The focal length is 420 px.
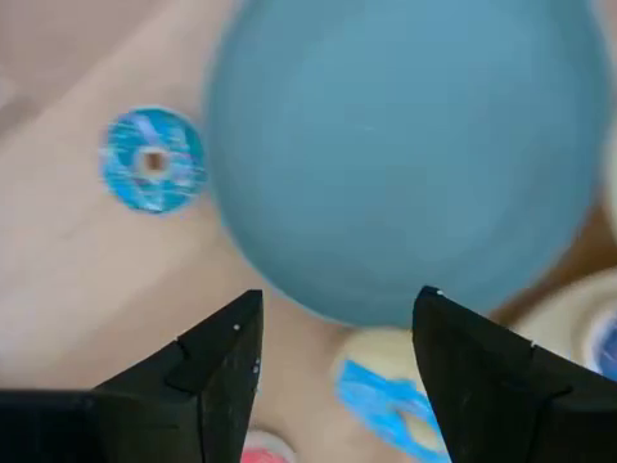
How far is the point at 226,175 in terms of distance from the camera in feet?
0.632

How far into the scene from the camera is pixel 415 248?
21.7 cm

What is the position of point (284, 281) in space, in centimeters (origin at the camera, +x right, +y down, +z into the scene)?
(-1.2, 2.4, 20.5)

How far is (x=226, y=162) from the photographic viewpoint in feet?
0.629

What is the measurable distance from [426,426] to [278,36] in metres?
0.185

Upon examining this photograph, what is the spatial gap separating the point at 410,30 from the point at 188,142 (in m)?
0.113

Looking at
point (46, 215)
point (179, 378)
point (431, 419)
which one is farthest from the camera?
point (46, 215)

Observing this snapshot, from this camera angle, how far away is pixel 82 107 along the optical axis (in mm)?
186

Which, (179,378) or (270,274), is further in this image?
(270,274)

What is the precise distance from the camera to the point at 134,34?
181mm

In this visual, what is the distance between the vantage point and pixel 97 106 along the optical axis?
18.6cm

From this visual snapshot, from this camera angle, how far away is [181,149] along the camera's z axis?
0.596ft

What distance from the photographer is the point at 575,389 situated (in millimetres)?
61

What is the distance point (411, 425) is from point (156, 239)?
0.152 metres

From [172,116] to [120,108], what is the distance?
0.100ft

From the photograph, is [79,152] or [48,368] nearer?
[79,152]

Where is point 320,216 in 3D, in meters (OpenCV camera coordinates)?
(0.006, -0.007, 0.208)

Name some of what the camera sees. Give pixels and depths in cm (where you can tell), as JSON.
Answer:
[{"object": "small blue ring donut", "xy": [153, 160]}, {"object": "blue plate", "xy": [411, 142], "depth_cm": 20.5}]
